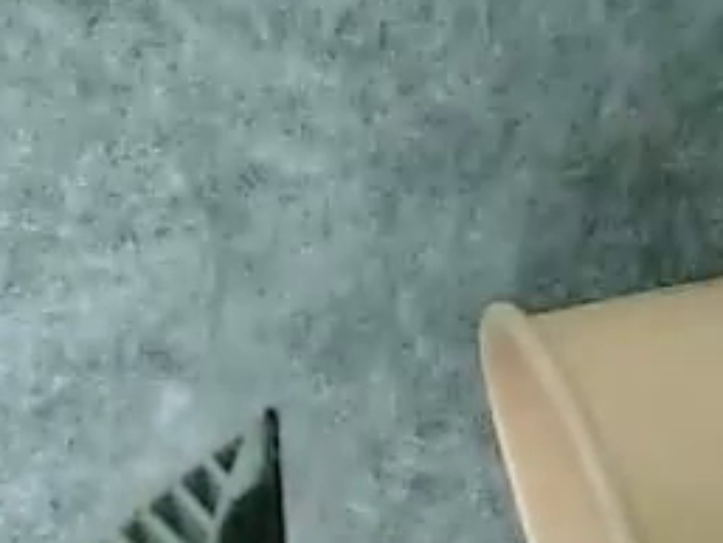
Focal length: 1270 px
Operator: Length of the straight line joining point [637, 119] and point [271, 215]?
[A] 2.1 inches [B] 3.3 inches
Robot: A
Operator: Tell me how far into the scene point [510, 77] sits, measured from the camera.
[A] 3.7 inches [B] 12.8 inches [C] 6.8 inches
Robot: C
Operator: Please estimate how far point [71, 434] lies from point [324, 434].
[A] 1.0 inches [B] 1.5 inches
Robot: B
Operator: For this image, is point [71, 434] less than 20 inches away from the camera?
[A] No [B] Yes
Robot: B
Operator: Of the two, point [88, 122] and point [699, 302], which is closest to the camera?
[A] point [88, 122] [B] point [699, 302]
Robot: B
